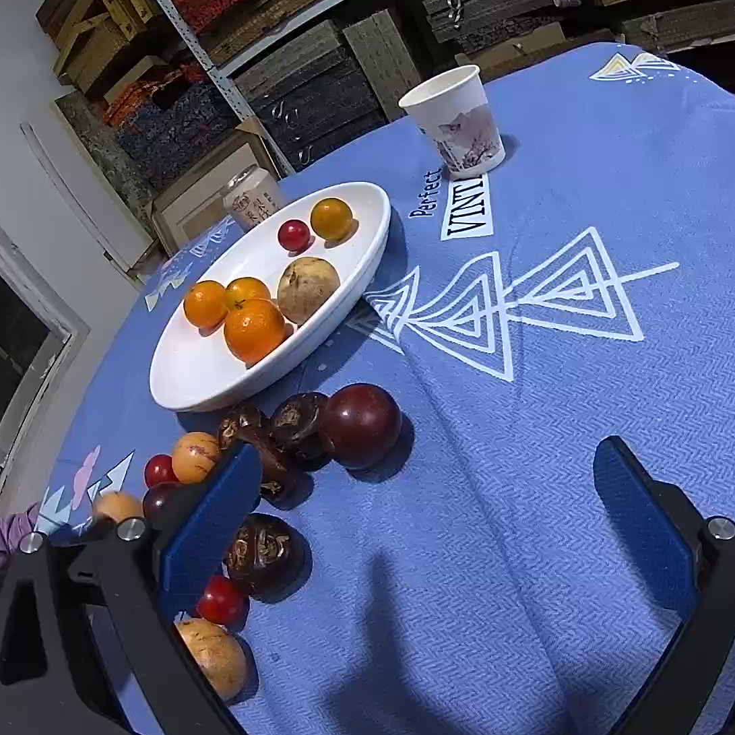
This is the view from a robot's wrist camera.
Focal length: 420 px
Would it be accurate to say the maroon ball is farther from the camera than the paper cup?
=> No
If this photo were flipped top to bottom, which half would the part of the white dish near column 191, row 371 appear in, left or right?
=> Left
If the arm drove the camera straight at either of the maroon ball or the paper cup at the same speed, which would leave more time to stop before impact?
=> The paper cup
